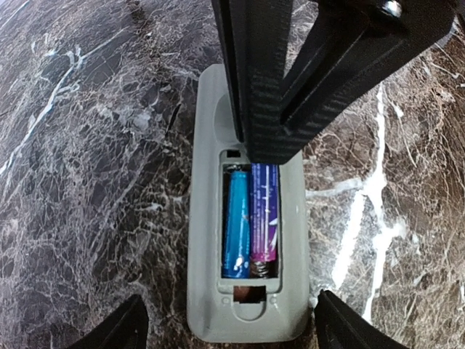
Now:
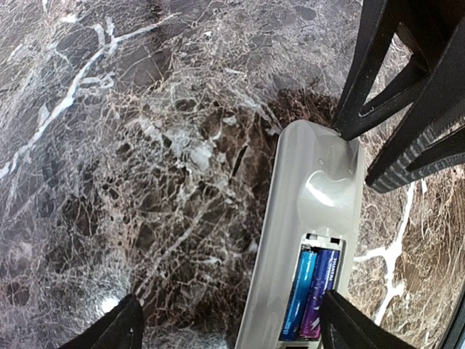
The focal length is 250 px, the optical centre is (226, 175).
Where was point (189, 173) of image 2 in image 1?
[132, 135]
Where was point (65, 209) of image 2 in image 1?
[42, 184]
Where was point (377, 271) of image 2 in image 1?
[357, 207]
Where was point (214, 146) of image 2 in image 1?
[153, 110]
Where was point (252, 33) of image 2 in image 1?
[185, 23]
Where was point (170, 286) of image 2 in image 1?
[118, 236]
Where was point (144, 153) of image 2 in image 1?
[99, 128]
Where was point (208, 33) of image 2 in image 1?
[149, 34]
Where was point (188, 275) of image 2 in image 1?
[133, 224]
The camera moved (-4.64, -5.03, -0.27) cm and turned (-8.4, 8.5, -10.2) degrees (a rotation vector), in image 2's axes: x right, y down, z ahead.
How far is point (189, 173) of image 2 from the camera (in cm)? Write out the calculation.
Same point in image 1: (132, 135)
Lens distortion: too large to triangulate
Depth ≈ 12.0 cm
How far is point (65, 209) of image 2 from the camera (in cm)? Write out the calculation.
Same point in image 1: (42, 184)
Lens distortion: too large to triangulate
Depth ≈ 10.8 cm
